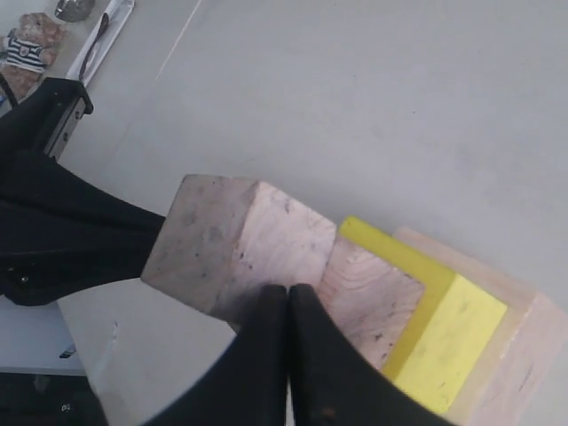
Could you check if point <98, 13> is closer to the camera than 90 inches?

yes

So how far away from us is point <32, 107> in this picture? Use a full sentence.

Point <32, 107> has a depth from the camera of 8.1 inches.

What is the true 3D distance from point <32, 107> to point <182, 263>? Use a full sentence.

The straight-line distance between point <32, 107> and point <182, 263> is 5.1 inches.

From the camera's viewpoint, is point <135, 379> closer in than point <105, 173>?

yes

Is point <561, 378> less than 4 inches out from the lens?

no

